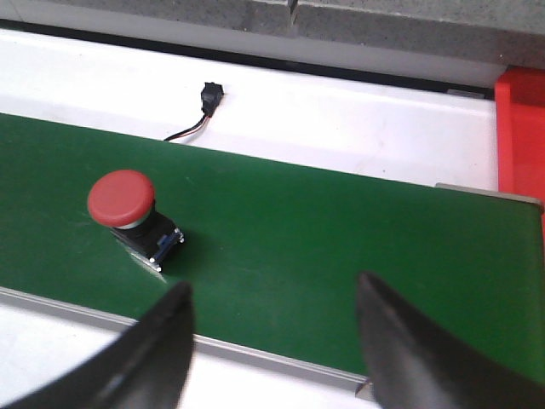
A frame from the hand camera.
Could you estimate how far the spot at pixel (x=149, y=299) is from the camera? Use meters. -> 0.289 m
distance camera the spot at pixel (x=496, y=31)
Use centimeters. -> 37.7 cm
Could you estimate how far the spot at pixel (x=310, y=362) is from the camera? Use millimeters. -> 266 mm
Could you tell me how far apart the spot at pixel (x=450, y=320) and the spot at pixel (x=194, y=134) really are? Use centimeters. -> 30.4 cm
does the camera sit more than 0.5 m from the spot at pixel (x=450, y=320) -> nope
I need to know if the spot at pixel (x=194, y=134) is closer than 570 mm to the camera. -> yep
